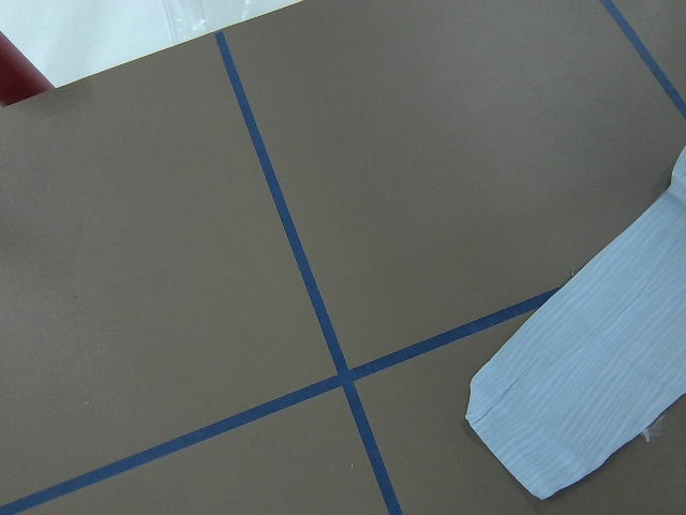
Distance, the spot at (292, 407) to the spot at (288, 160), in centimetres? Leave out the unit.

23.6

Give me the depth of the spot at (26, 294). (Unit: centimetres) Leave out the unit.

47.2

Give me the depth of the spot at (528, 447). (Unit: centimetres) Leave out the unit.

40.4

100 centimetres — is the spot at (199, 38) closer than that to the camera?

Yes.

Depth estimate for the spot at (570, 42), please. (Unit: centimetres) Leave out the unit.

51.8

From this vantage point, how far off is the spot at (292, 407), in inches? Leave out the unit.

16.8

